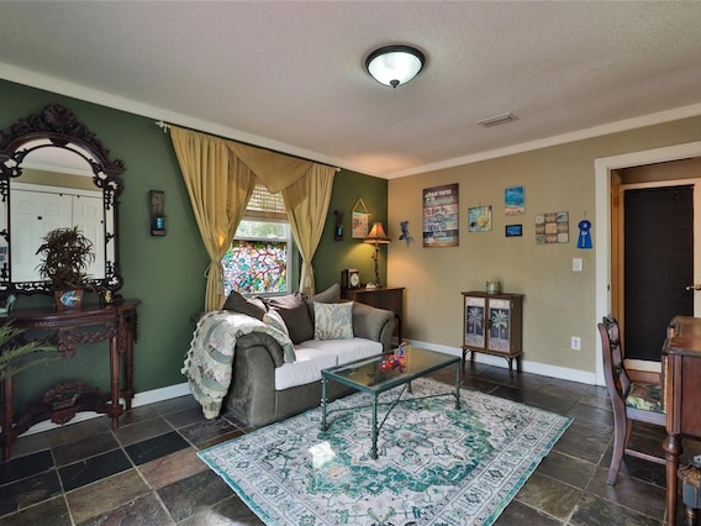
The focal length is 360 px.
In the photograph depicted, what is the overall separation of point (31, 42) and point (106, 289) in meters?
1.68

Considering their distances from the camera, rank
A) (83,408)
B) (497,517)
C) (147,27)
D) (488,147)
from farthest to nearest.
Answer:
(488,147) → (83,408) → (147,27) → (497,517)

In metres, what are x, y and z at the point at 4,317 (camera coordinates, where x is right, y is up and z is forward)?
(-2.11, -0.34, 2.25)

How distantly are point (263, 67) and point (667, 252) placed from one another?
15.2 feet

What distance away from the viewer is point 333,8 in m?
1.82

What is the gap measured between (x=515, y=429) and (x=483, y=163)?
3003mm

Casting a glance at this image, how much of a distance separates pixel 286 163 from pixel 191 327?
197 centimetres

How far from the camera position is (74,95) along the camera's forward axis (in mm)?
2787

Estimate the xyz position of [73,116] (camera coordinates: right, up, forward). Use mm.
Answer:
(-2100, 1111, 2777)

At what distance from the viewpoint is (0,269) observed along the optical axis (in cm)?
252

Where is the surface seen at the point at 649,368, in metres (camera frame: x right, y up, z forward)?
(3.49, -1.23, 4.01)

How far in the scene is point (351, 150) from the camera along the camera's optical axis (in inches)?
165

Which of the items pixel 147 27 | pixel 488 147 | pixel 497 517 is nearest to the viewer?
pixel 497 517

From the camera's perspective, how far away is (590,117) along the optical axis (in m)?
3.17

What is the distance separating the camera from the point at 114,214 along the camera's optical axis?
9.69 ft

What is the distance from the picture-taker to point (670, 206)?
3.89m

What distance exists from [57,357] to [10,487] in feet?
2.41

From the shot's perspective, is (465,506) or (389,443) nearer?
(465,506)

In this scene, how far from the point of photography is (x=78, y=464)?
219 centimetres

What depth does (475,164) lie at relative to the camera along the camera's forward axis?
170 inches

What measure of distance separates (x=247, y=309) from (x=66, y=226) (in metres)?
1.46

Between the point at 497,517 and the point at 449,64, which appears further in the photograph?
the point at 449,64

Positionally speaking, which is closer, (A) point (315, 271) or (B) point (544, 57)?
(B) point (544, 57)
